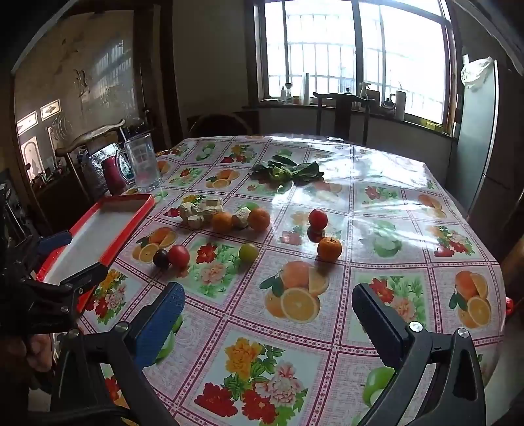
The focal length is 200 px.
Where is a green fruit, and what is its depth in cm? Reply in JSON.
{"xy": [248, 252], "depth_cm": 26.7}
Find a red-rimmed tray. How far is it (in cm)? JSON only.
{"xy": [102, 231], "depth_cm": 34.4}
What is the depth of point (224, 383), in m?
0.148
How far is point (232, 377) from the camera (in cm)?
15.4
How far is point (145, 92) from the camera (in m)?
1.252
